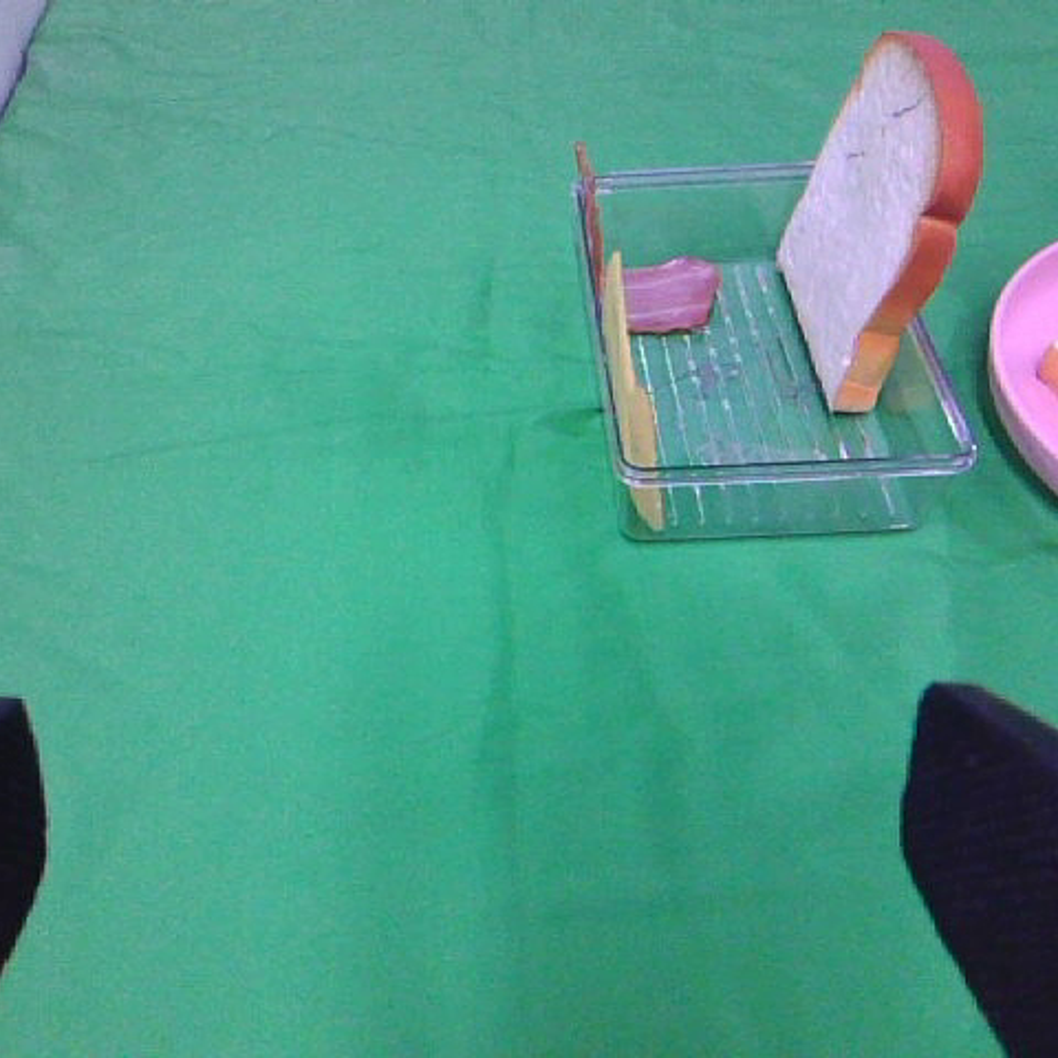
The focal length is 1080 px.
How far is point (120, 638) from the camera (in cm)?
41.7
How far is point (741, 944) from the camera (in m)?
0.34
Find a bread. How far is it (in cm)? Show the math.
Position in the image: (869, 232)
Edge pixels: (815, 364), (951, 53)
Size in the image = √((951 − 815)² + (364 − 53)²) = 339 px
Physical size ≈ 13.4 cm
Distance = focal length × physical size / size in the image = 1080 × 13.4 / 339 = 42.7 cm
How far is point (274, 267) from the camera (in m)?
0.56
